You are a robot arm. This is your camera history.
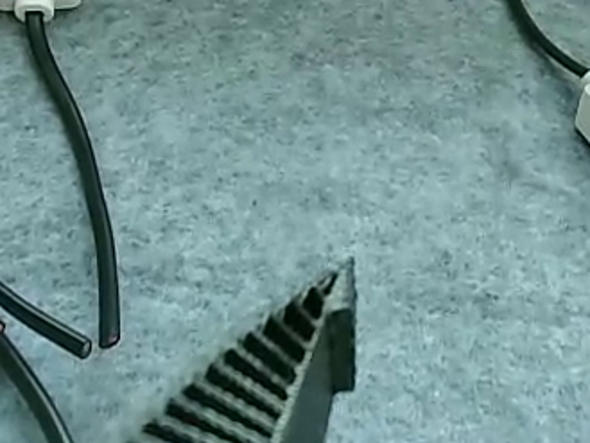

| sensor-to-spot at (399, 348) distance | 0.211 meters |
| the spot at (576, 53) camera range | 0.283 meters |
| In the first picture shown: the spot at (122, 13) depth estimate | 0.282 meters |
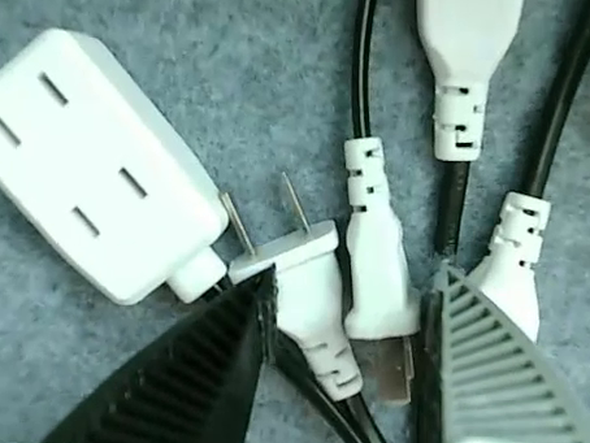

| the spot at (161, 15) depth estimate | 0.113 meters |
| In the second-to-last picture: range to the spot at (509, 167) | 0.249 meters |
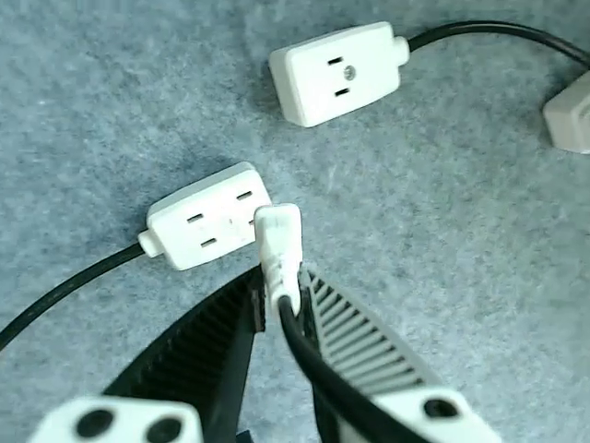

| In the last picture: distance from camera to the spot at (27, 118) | 0.156 meters |
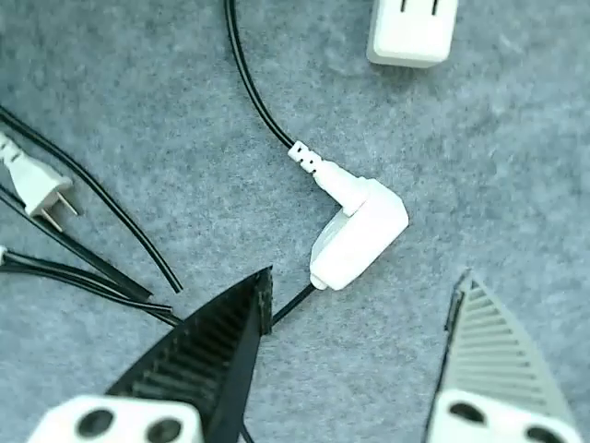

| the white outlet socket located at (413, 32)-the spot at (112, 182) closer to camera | The white outlet socket located at (413, 32) |
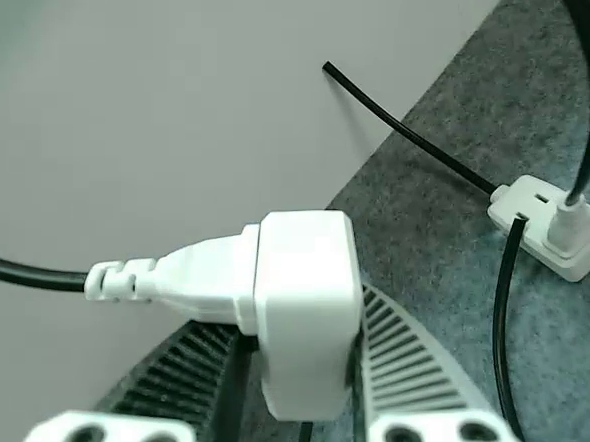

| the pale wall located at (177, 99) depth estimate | 0.235 meters |
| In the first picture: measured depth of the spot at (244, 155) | 0.247 meters |
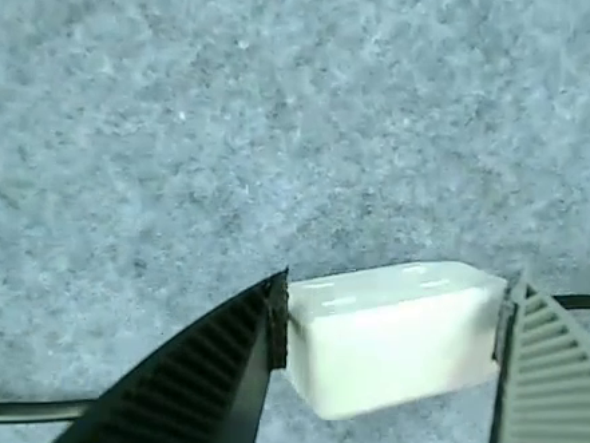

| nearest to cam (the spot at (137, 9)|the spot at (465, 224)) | The spot at (137, 9) |
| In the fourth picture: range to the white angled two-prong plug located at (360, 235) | 0.181 meters |
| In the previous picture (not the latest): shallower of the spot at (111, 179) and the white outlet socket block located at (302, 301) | The white outlet socket block located at (302, 301) |
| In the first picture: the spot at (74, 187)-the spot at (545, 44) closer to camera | The spot at (74, 187) |
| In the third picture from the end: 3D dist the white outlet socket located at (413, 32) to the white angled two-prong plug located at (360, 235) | 0.082 meters |
